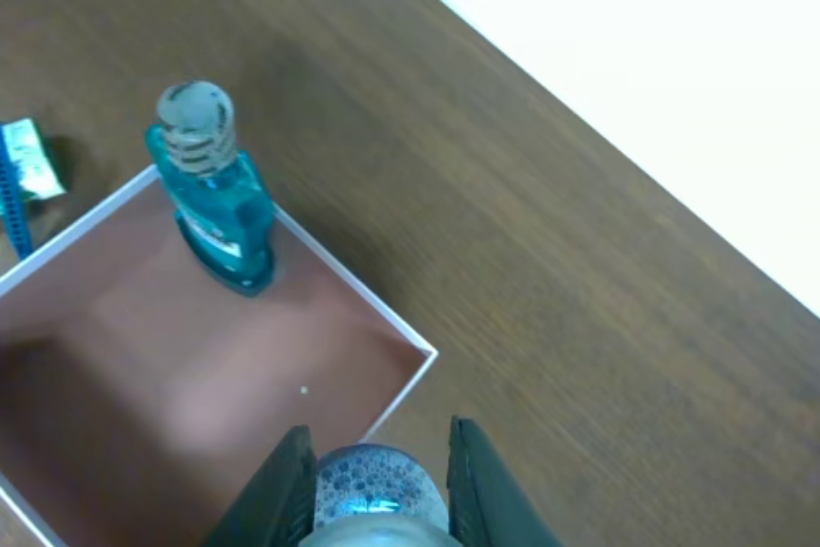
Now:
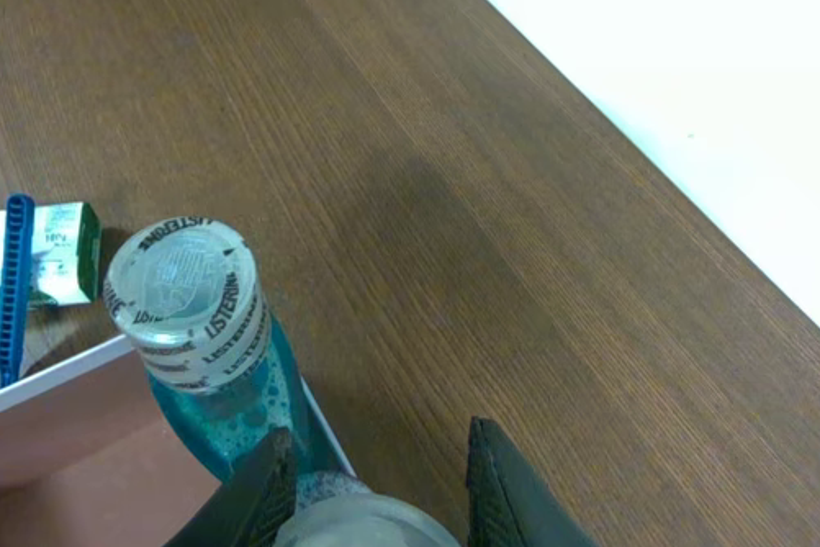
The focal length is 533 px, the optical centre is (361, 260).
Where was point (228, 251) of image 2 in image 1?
[212, 92]
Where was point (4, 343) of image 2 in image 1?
[15, 231]
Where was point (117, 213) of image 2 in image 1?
[55, 124]
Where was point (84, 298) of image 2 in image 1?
[61, 190]
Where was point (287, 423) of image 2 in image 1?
[256, 186]
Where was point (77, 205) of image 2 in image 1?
[26, 121]
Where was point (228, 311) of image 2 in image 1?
[222, 119]
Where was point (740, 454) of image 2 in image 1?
[522, 192]
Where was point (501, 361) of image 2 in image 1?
[369, 168]
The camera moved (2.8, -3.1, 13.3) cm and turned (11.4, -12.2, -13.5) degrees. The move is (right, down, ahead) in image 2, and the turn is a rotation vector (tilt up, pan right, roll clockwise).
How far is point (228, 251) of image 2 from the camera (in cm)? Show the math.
Same point in image 1: (212, 92)
Lens distortion: small
Corrected for the turn = (212, 92) rotated by (-11.4, 12.2, 13.5) degrees = (360, 191)
Parallax in x = 360 - 228 = 132 px
Pixels from centre = 360 - 361 = -1 px
Depth = (focal length * move right - pixels from centre * move ahead) / parallax = (533 * 2.8 - (-1) * 13.3) / 132 = (1492.4 - (-13.3)) / 132 = 1505.7 / 132 = 11.4 cm
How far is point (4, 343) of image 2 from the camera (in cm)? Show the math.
Same point in image 1: (15, 231)
Lens distortion: small
Corrected for the turn = (15, 231) rotated by (-11.4, 12.2, 13.5) degrees = (161, 275)
Parallax in x = 161 - 4 = 157 px
Pixels from centre = 161 - 361 = -200 px
Depth = (focal length * move right - pixels from centre * move ahead) / parallax = (533 * 2.8 - (-200) * 13.3) / 157 = (1492.4 - (-2660)) / 157 = 4152.4 / 157 = 26.4 cm
